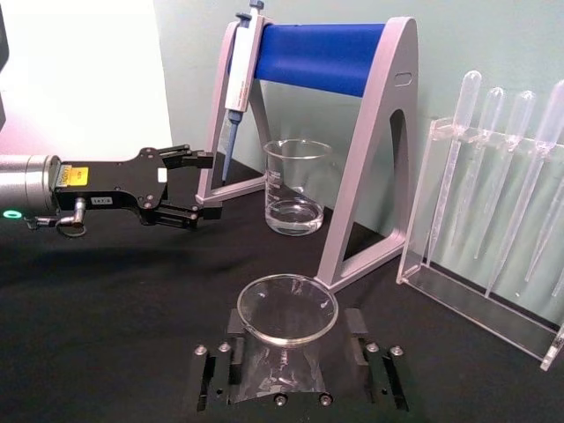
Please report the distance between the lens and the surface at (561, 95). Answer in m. 0.251 metres
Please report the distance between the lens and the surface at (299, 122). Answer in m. 0.584 metres
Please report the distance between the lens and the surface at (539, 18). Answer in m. 0.299 metres
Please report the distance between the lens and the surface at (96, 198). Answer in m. 0.319 metres
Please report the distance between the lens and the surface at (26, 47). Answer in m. 0.786 metres
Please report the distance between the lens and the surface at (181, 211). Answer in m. 0.324 metres
